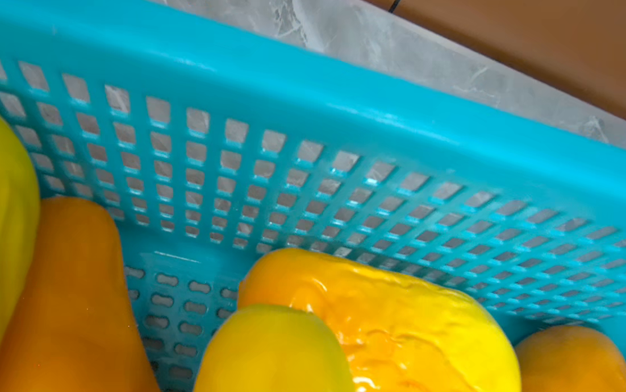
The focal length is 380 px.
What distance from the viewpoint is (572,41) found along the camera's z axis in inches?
10.36

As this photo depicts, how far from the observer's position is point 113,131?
0.108 metres

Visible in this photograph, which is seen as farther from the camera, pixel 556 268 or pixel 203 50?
pixel 556 268

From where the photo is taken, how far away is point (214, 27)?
0.091 metres

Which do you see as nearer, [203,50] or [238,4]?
[203,50]

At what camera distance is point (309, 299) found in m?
0.132

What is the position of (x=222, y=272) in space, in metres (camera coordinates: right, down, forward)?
(-0.043, 0.034, 0.173)

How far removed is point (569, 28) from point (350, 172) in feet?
0.712

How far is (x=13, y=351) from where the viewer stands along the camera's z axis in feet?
0.311

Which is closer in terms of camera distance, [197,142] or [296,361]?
[296,361]

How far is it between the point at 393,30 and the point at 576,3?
101 millimetres

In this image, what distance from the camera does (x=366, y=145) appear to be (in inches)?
4.12

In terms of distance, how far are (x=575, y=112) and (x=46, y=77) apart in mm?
290

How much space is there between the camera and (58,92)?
0.317 feet

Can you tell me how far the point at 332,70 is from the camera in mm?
97

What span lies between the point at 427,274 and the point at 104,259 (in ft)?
0.425

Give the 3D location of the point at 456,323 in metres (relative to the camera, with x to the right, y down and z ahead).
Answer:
(0.052, 0.045, 0.144)

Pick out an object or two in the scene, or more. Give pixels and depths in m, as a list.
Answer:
- teal basket [331, 103]: 0.095 m
- yellow mango [273, 388]: 0.074 m
